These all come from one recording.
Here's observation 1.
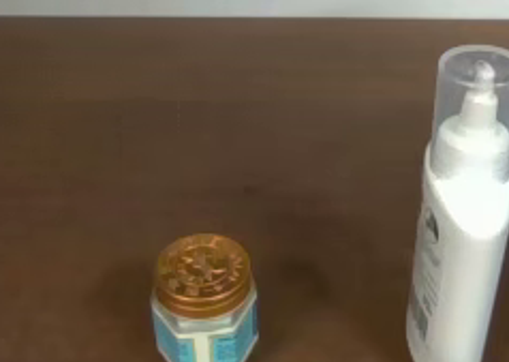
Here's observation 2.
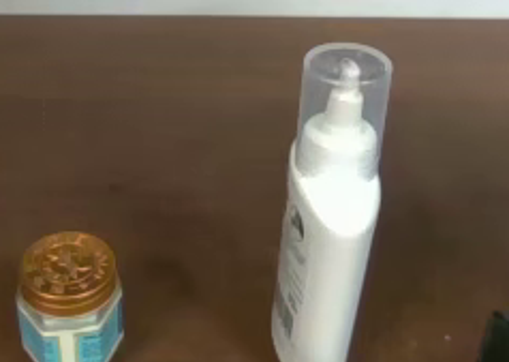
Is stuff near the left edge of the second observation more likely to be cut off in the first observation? no
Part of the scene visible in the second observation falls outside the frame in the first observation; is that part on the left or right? right
